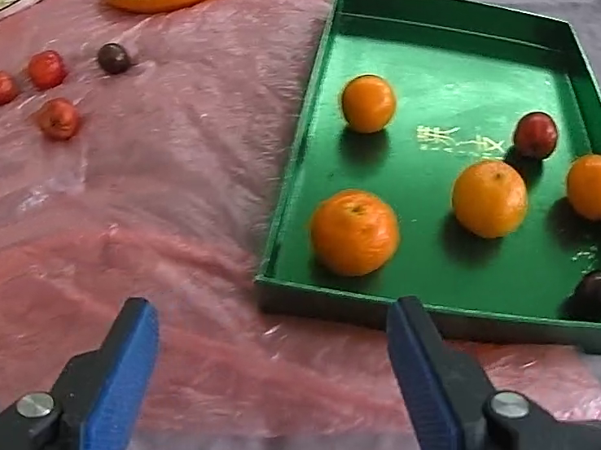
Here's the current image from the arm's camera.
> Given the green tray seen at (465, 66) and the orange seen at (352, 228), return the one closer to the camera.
The orange, I think.
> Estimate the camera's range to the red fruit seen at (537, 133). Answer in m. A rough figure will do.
That's 0.30 m.
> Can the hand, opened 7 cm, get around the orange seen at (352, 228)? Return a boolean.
True
